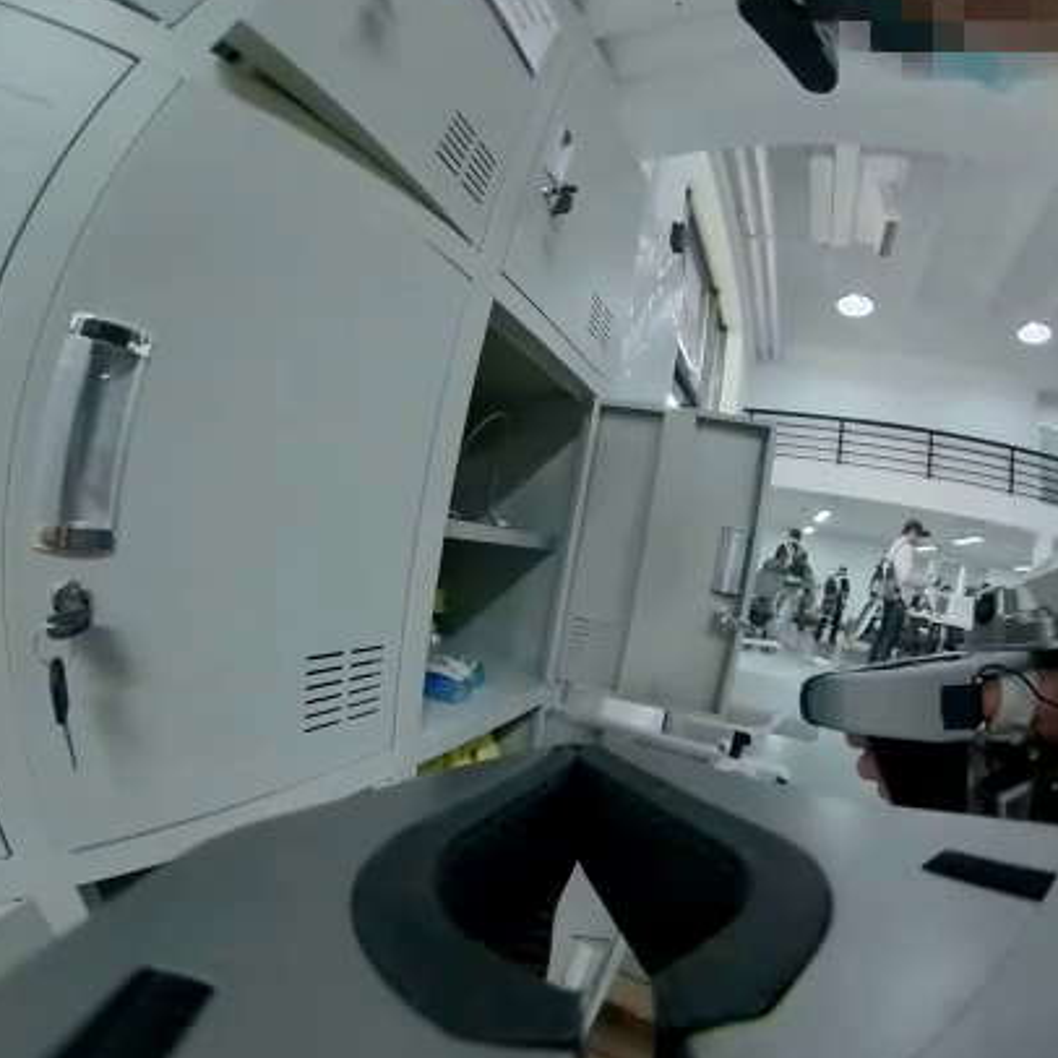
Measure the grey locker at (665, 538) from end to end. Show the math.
Actual size ≈ 41.9 cm
Endpoints: (638, 701), (687, 411)
Size in pixels = √((687 − 638)² + (701 − 411)²) = 294 px
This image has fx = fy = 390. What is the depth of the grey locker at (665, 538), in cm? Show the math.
Distance from the camera = focal length × actual size / size in pixels = 390 × 41.9 / 294 = 55.6 cm
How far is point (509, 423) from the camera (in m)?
0.678
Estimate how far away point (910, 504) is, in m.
5.063
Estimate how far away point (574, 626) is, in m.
0.571
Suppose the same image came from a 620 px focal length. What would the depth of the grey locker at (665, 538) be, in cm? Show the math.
Distance from the camera = focal length × actual size / size in pixels = 620 × 41.9 / 294 = 88.4 cm
